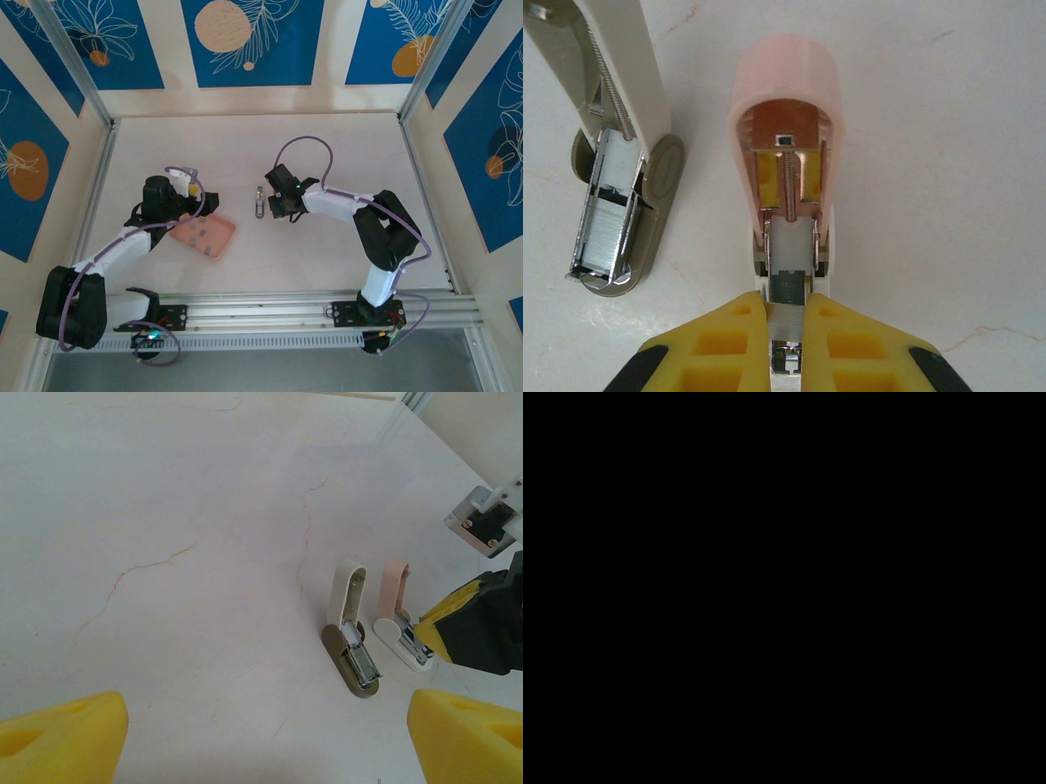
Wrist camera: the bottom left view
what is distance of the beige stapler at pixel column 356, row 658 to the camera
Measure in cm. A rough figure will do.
26 centimeters
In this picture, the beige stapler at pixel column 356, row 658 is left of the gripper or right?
right
